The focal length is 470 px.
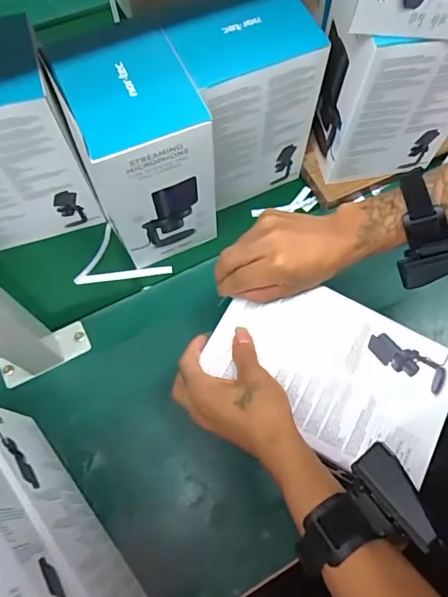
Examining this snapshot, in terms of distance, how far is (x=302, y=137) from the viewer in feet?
1.897

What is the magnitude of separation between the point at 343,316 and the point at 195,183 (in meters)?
0.208

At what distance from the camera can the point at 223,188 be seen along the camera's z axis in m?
0.608

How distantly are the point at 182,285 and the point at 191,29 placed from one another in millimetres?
292

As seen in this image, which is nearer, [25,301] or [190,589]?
[190,589]

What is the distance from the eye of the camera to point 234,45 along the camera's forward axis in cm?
45.8

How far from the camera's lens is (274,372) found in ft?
1.483

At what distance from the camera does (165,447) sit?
0.533 meters

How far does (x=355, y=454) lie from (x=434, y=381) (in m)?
0.105

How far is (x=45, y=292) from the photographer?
2.293 feet

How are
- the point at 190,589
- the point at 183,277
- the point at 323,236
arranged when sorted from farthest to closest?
1. the point at 183,277
2. the point at 190,589
3. the point at 323,236

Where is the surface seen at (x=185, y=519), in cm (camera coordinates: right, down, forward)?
(-3.9, 23.3, 51.4)

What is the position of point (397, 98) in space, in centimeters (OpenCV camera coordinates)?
(18.7, -21.5, 48.1)

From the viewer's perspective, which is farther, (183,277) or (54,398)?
(183,277)

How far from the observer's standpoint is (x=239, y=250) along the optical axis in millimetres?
424

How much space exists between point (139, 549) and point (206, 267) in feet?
1.060

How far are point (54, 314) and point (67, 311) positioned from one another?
0.061 feet

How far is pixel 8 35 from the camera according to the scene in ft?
1.494

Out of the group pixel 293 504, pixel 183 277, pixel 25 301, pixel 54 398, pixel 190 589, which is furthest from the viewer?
pixel 25 301

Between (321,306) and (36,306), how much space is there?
43.5cm

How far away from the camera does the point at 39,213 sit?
57.8 centimetres

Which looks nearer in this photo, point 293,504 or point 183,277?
point 293,504

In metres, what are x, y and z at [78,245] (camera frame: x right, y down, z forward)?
(-0.204, -0.076, 0.680)
